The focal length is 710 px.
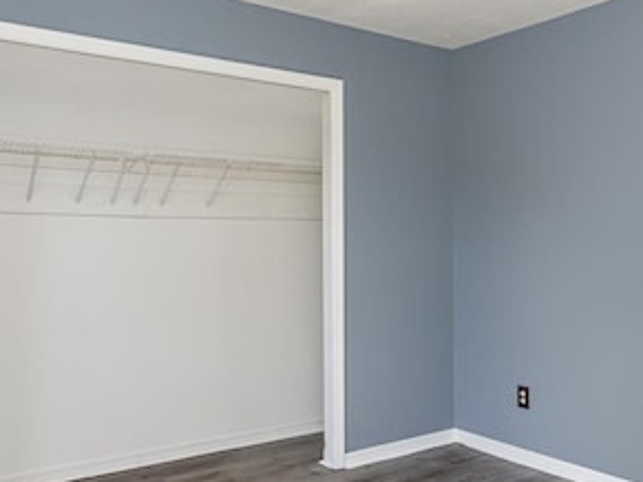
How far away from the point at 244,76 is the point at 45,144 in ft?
3.72

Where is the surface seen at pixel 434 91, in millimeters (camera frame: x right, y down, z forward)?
(721, -937, 4405)

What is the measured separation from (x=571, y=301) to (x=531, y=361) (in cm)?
45

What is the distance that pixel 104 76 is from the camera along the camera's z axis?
159 inches

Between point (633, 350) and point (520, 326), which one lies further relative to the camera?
point (520, 326)

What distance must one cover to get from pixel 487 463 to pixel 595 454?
67 cm

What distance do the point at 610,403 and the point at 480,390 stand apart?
93cm

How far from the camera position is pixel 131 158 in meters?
4.05

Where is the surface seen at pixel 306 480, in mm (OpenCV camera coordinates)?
(-70, 1286, 3817)

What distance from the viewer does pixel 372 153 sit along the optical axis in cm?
414

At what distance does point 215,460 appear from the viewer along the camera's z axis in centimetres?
421

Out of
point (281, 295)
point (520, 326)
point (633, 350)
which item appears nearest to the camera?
point (633, 350)

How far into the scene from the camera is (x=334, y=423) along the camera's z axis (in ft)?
13.1

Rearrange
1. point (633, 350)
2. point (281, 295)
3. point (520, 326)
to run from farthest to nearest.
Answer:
point (281, 295) > point (520, 326) > point (633, 350)

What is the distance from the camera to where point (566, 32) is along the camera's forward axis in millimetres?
3722

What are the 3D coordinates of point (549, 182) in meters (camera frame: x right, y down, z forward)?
(1.27, -0.32, 3.84)

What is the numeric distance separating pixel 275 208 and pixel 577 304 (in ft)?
6.63

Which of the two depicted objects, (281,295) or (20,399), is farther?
(281,295)

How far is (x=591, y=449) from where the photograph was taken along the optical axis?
3596 millimetres

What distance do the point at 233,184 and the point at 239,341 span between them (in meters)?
0.99

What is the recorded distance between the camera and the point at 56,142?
12.9ft

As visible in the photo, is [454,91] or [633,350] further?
[454,91]

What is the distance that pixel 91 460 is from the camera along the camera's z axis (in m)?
4.02
